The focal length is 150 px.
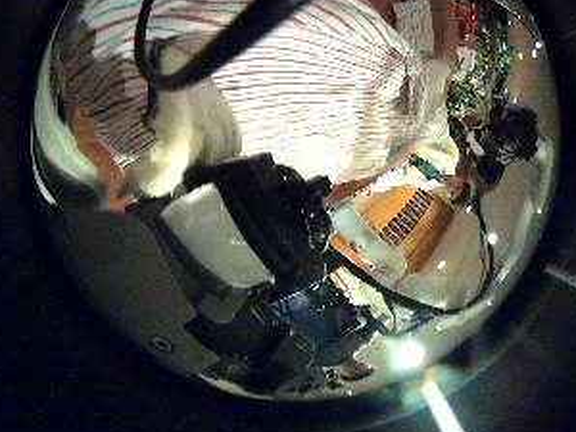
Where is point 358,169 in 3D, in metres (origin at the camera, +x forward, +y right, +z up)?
(0.180, 0.095, 0.055)

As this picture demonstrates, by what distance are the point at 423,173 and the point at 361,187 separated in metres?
1.02

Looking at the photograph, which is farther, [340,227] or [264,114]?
[340,227]

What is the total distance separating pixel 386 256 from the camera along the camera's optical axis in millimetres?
419

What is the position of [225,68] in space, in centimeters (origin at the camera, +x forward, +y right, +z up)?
(4.5, -3.7, 7.2)

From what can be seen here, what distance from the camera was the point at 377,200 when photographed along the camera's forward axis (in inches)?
184.39

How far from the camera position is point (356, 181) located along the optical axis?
0.28 metres

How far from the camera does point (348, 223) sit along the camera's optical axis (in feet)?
1.59

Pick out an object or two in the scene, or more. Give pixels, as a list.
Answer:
- garment [294,70]

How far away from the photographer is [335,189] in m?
0.25

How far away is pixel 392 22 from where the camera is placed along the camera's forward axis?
0.03m

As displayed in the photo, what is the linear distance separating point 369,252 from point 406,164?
90.8 centimetres

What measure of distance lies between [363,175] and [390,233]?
17.762 feet

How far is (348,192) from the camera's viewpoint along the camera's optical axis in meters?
0.31

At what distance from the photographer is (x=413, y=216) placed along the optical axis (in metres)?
4.31

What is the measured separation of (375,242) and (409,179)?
882 millimetres
